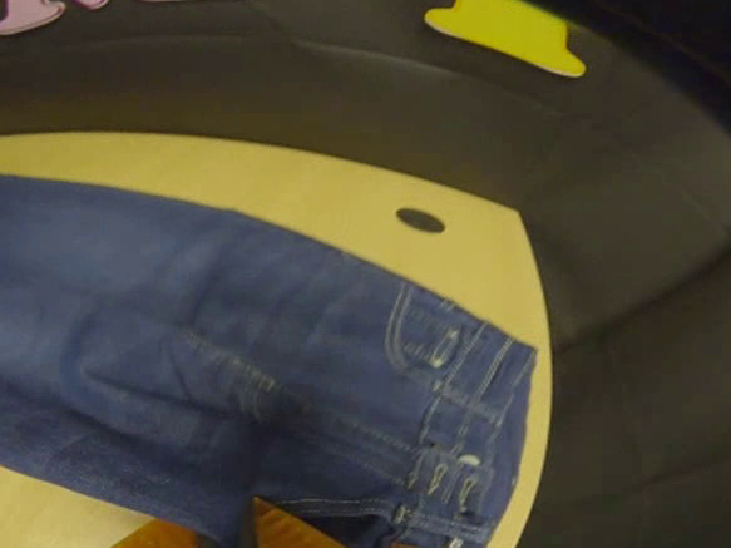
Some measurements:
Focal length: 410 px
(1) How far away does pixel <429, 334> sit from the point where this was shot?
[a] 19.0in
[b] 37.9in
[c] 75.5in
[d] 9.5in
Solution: d
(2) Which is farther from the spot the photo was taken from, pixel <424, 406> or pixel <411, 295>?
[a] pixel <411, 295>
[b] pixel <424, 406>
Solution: a
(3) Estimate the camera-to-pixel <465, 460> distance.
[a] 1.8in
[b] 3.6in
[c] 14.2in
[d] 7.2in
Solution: d
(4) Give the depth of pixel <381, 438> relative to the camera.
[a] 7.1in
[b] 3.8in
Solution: a
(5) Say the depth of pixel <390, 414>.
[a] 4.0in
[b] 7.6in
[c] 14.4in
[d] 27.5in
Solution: b
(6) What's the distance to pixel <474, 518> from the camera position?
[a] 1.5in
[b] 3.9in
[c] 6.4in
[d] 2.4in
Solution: c
